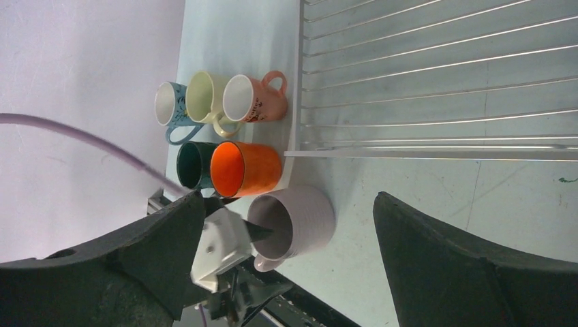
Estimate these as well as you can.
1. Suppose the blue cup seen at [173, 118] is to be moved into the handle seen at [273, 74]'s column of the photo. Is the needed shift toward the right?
Yes
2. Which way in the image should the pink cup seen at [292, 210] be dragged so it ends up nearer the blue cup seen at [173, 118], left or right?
Left
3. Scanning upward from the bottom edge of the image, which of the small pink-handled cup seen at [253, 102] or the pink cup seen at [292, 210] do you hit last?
The small pink-handled cup
